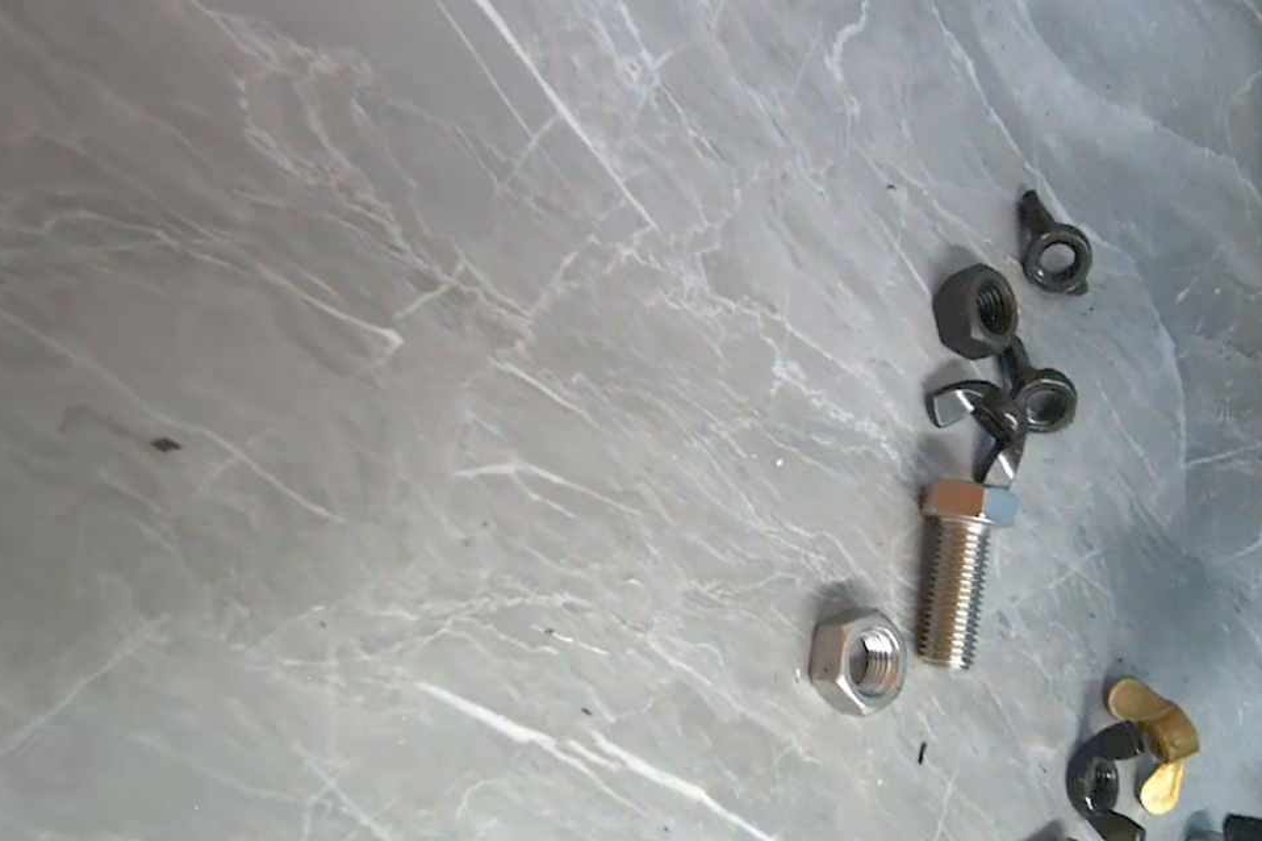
Suppose you stand behind the camera facing the same way. Which shoulder, left or right, is the large silver nut at (863, 649) closer to? right
Ranked by vertical place in the image, with rank 1 nearest the top edge, which of the large silver nut at (863, 649) or the black nut at (976, 298) has the lower-numbered rank? the black nut
